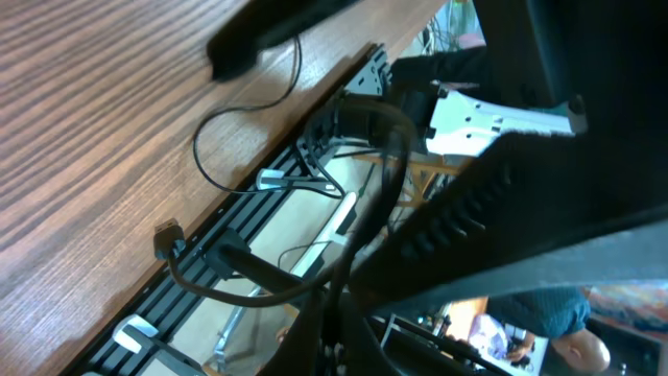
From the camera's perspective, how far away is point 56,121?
25.3cm

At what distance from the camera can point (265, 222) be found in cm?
42.2

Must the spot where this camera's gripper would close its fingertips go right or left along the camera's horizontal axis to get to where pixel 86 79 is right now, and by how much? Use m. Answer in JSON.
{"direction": "left", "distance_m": 0.193}

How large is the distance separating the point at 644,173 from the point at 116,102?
0.33 m

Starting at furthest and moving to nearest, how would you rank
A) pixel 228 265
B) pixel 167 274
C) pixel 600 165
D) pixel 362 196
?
pixel 362 196 → pixel 228 265 → pixel 167 274 → pixel 600 165

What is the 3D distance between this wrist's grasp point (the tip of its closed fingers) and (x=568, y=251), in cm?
6.0

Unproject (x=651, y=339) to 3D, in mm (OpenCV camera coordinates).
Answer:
(2645, 1258, 2801)

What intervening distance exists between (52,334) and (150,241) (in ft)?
0.34

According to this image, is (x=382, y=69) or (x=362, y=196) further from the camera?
(x=362, y=196)

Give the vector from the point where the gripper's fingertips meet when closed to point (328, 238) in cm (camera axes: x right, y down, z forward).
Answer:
(-3.7, 25.3, 186.6)

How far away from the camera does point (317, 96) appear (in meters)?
0.47

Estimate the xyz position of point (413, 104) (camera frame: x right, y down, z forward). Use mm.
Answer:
(90, -96, 385)

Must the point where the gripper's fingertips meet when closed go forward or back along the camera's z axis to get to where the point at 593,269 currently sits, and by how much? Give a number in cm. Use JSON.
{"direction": "back", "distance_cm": 3.5}

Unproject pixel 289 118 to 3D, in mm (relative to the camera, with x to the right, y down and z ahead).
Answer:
(-58, -91, 439)

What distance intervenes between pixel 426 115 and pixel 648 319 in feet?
12.11

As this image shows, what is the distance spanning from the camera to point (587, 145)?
80mm

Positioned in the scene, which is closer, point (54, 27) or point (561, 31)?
point (561, 31)

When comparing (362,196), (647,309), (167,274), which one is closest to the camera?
(167,274)

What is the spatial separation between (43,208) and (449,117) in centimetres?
37.9

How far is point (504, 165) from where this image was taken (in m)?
0.09

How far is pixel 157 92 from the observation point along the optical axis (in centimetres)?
30.4

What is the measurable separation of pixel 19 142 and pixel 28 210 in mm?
51

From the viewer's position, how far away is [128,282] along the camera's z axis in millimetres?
325

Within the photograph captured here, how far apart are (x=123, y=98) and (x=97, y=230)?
0.12 meters

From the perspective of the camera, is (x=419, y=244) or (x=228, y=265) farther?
(x=228, y=265)

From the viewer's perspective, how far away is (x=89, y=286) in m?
0.30

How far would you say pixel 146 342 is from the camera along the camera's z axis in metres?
0.31
